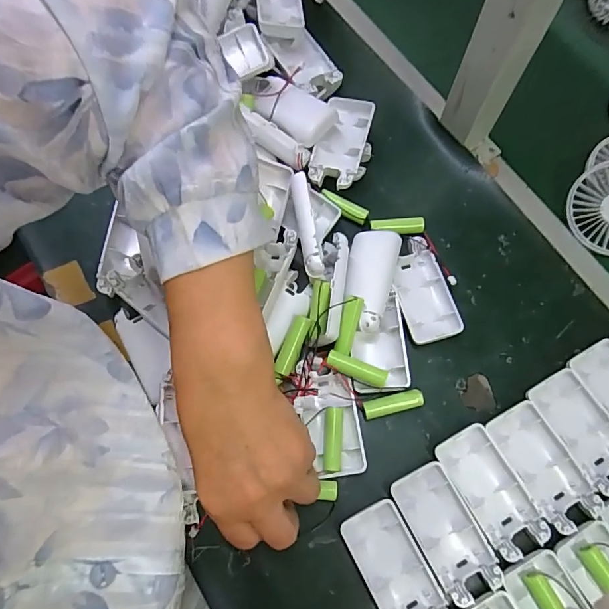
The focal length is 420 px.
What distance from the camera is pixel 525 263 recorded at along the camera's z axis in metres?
0.39

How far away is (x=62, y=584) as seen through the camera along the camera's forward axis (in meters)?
0.21

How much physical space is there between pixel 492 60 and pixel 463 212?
0.12 meters

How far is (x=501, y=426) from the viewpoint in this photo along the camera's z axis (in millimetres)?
334

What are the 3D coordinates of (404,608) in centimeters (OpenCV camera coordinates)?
(7.3, 22.4, 28.9)

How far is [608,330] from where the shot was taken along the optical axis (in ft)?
1.17

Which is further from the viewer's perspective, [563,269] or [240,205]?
[563,269]

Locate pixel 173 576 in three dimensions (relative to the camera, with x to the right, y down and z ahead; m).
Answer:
(-0.079, 0.164, 0.238)

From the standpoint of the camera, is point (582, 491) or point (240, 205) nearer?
point (240, 205)

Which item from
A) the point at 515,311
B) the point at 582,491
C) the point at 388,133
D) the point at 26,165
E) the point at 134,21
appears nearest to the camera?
the point at 26,165

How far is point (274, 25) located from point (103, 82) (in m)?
0.28

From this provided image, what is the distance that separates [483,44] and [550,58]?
20.5 centimetres

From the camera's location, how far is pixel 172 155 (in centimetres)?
23.0

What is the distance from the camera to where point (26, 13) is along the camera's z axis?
0.623 feet

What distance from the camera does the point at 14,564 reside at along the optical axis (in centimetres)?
18.7

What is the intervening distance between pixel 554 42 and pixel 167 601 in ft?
2.10

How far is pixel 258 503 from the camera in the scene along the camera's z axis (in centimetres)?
24.5

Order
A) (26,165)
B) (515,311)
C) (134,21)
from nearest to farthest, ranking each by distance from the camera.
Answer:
(26,165) < (134,21) < (515,311)

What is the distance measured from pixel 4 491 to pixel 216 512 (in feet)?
0.38

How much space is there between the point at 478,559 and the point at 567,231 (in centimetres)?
30.5

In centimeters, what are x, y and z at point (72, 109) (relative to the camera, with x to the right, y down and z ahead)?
(-11.0, -9.1, 20.6)

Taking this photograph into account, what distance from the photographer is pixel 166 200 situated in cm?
23.6

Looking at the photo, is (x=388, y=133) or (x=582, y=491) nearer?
(x=582, y=491)
